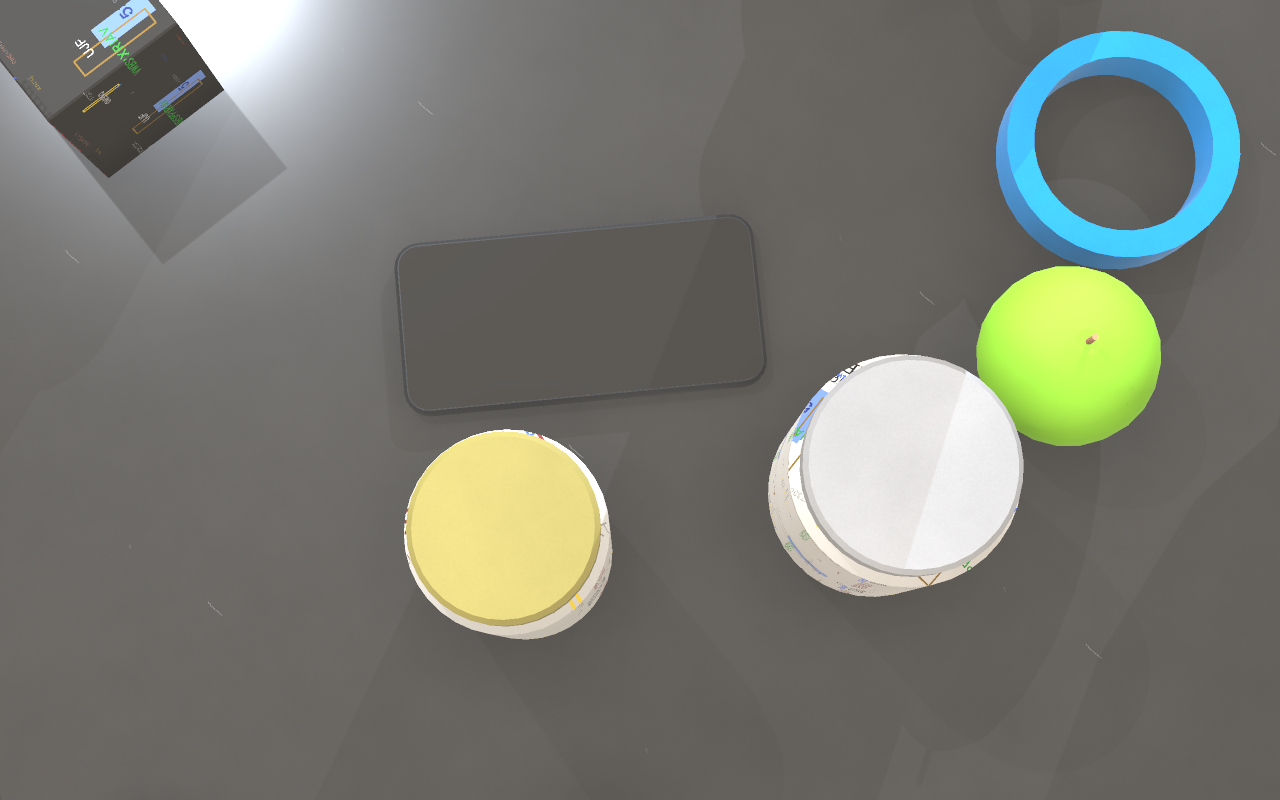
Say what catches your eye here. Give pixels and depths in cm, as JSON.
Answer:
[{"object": "phone", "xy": [579, 315], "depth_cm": 76.8}, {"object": "jar", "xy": [896, 476], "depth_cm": 64.5}]

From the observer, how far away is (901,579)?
25.85 inches

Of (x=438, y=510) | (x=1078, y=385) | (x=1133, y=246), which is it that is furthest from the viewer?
(x=1133, y=246)

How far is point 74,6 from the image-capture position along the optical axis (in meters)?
0.707

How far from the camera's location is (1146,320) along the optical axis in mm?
720

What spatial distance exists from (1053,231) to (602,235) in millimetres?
191

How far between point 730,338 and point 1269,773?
0.288 metres

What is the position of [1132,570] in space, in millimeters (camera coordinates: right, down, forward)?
(208, 72, 763)

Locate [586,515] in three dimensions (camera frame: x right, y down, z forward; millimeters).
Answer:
(-18, 40, 617)

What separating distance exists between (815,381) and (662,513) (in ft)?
0.285

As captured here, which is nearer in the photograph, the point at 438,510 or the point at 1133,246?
the point at 438,510

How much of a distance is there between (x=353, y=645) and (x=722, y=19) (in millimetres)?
315

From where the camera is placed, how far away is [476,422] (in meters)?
0.770

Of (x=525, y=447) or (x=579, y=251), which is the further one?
(x=579, y=251)

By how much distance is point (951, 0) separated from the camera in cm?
79.8

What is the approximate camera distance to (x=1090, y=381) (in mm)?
707

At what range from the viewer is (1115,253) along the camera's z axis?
29.83 inches

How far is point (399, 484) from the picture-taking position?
2.512ft
